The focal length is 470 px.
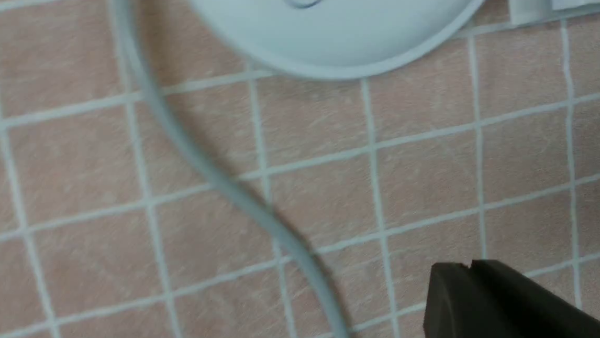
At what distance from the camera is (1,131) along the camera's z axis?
19.0 centimetres

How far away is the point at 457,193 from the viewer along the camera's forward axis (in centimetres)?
23.5

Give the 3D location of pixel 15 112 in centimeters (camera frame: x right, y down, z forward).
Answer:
(-11.5, -2.3, 19.0)

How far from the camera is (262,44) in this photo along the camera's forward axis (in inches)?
7.14

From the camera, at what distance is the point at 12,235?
0.195 m

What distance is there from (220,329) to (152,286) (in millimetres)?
37

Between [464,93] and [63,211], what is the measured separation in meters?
0.190

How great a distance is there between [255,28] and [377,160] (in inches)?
3.39

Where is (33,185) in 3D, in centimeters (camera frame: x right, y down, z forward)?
(-11.1, 0.7, 19.5)

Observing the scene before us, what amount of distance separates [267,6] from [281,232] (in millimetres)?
97

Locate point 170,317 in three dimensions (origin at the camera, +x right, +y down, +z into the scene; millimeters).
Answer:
(-59, 68, 213)

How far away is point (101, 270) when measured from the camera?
0.669ft

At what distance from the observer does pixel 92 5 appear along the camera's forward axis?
193 millimetres

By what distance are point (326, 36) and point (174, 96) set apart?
0.070 m

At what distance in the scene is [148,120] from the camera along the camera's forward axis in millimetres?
203

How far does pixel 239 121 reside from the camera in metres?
0.210

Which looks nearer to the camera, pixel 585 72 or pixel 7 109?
pixel 7 109

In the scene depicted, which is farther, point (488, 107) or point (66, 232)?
point (488, 107)

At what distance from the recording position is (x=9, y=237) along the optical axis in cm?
19.5

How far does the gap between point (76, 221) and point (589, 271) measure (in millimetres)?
258
